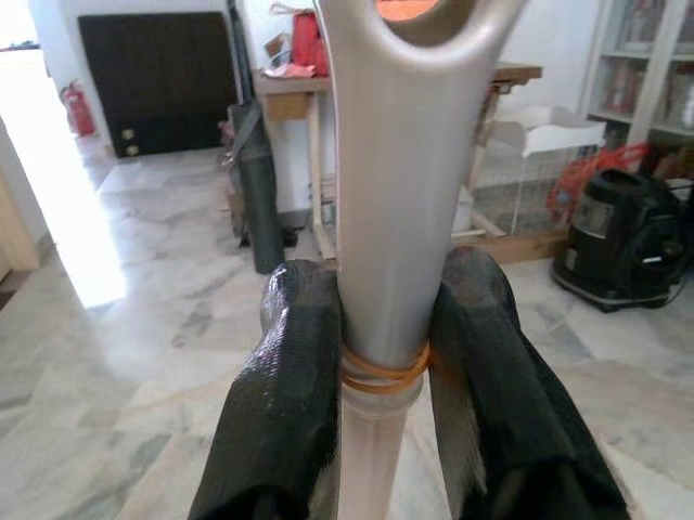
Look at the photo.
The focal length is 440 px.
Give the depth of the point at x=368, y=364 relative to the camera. 9.3cm
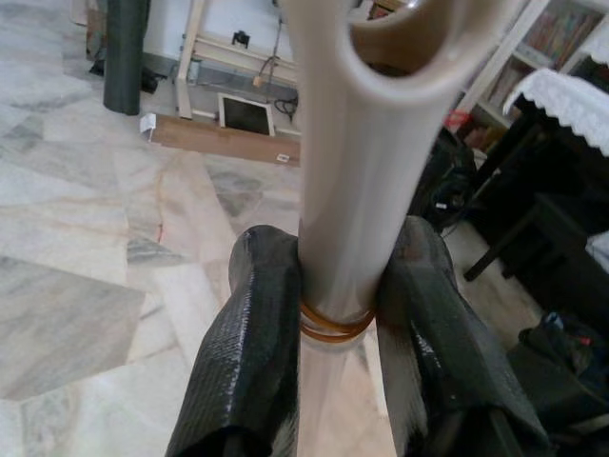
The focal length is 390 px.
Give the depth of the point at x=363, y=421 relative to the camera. 97.9cm
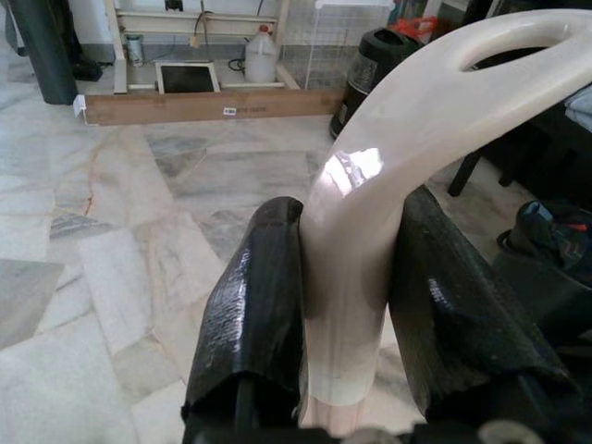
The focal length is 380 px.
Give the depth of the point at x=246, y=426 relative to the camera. 7.5cm
